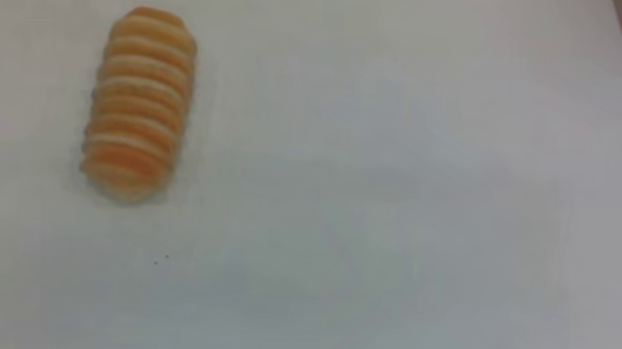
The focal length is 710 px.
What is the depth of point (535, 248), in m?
0.47
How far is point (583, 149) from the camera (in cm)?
50.5
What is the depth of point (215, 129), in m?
0.50
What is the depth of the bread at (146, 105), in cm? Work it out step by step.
Actual span ≈ 6.2 cm
Edge pixels: (93, 95), (186, 114)
Span in pixels = √((186 - 93)² + (114 - 95)²) = 95 px
Depth = focal length × actual span / span in pixels = 710 × 6.2 / 95 = 46.3 cm
